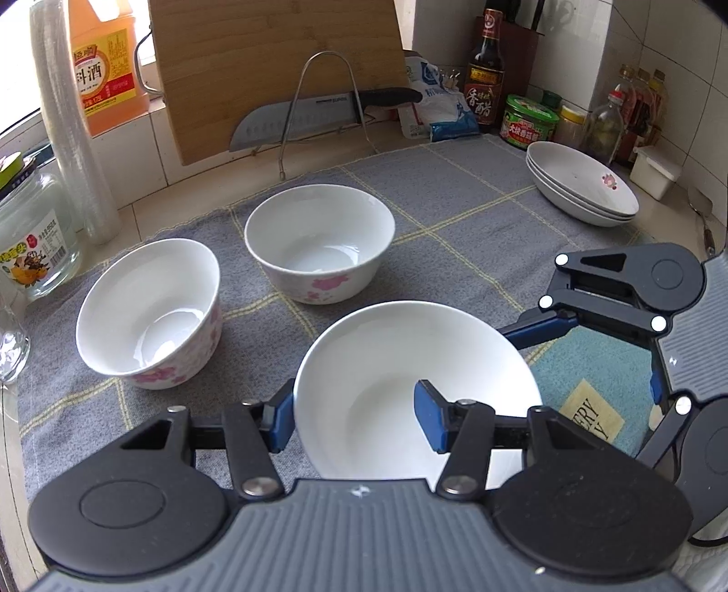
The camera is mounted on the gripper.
depth of the surface at (536, 366)
Reply in plain English. Roughly 22.5 cm.
Seen from the camera, which is farther off, the surface at (336, 344) or the surface at (457, 30)? Reply in plain English. The surface at (457, 30) is further away.
Which is farther away in this picture, the surface at (287, 112) or the surface at (514, 140)? Reply in plain English. The surface at (514, 140) lies farther out.
Which is nearest the camera out of the surface at (295, 529) and the surface at (349, 15)? Reply in plain English. The surface at (295, 529), I think.
Between the surface at (336, 344) and the surface at (457, 30), what's the distance? Reply in plain English. Close to 65.5 cm.
Distance of the surface at (349, 15) relative to the surface at (295, 529)? Reply in plain English. I get 51.4 cm.
How long would a straight line from the surface at (514, 140) to the surface at (287, 112) be? Reply in plain English. About 39.8 cm apart.
